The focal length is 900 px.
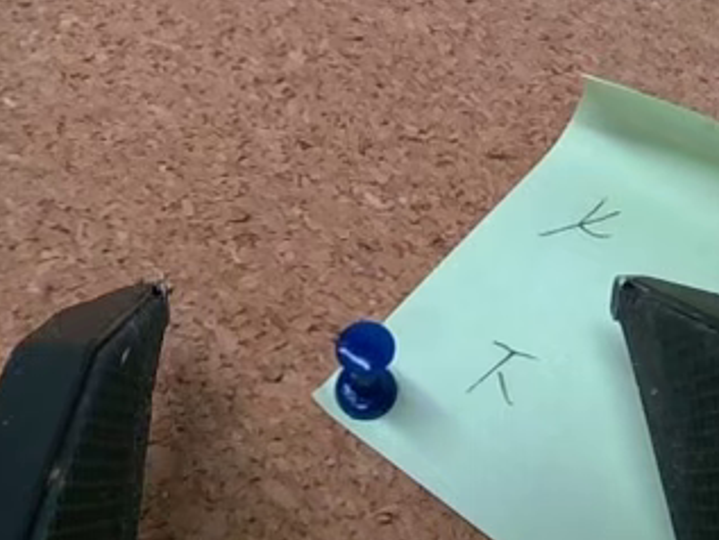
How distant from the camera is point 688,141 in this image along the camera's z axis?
0.141m

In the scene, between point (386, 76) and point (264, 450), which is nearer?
point (264, 450)

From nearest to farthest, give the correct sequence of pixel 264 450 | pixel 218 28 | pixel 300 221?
pixel 264 450 < pixel 300 221 < pixel 218 28

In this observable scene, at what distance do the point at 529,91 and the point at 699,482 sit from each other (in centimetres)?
7.7

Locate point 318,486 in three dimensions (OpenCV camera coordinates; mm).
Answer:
(-5, 26, 107)

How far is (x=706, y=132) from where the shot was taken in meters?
0.139

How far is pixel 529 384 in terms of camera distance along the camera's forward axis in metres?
0.117

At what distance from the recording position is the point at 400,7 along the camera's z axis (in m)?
0.160

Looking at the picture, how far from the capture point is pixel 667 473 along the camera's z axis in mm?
105

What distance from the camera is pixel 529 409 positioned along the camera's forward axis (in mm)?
115

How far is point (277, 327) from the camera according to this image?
0.392 feet

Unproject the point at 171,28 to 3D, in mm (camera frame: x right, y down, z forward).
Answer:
(-33, -42, 152)

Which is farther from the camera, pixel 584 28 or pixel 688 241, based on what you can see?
pixel 584 28

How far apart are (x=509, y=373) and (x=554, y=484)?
0.051 feet

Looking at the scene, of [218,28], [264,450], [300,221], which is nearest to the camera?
[264,450]

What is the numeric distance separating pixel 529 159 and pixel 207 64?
0.182ft

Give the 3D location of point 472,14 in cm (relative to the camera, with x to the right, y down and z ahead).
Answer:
(2.0, -4.6, 16.1)

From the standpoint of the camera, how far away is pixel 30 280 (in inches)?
4.75

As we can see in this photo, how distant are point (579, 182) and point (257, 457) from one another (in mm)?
66

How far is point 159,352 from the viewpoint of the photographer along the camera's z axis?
0.116 m

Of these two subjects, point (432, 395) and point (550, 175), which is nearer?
point (432, 395)
